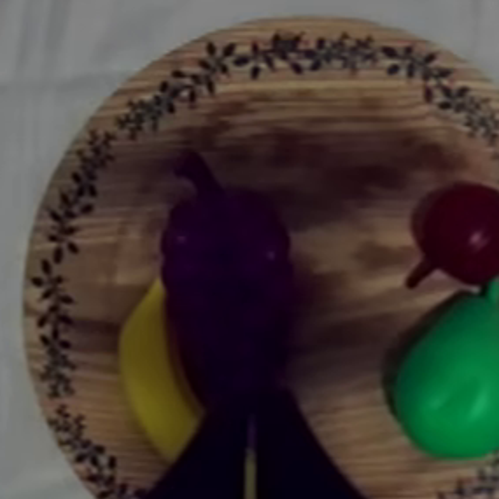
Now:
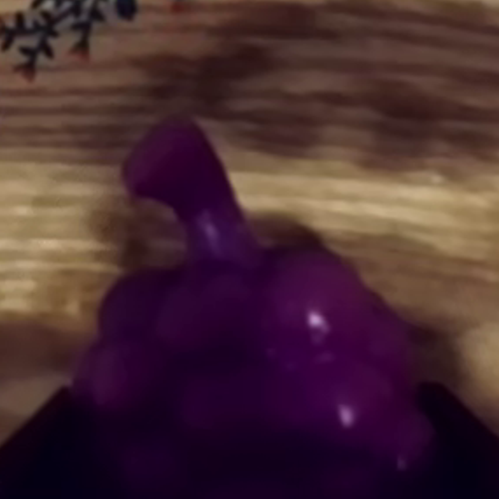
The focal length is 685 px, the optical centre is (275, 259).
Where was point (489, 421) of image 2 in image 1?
[338, 264]
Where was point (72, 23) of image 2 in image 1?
[149, 116]
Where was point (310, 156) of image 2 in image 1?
[247, 162]
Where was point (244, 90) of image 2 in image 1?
[220, 137]
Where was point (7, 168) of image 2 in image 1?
[127, 178]
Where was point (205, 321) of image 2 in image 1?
[204, 207]
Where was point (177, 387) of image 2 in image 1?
[196, 229]
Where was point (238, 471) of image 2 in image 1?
[217, 253]
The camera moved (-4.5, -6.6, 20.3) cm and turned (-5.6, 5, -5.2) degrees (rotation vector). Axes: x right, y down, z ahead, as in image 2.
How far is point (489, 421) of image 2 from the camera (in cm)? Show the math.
Match in image 1: (338, 264)
Lens distortion: too large to triangulate
Depth ~ 14.5 cm
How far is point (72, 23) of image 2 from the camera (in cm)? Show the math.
Match in image 1: (149, 116)
Lens distortion: too large to triangulate
Depth ~ 13.8 cm
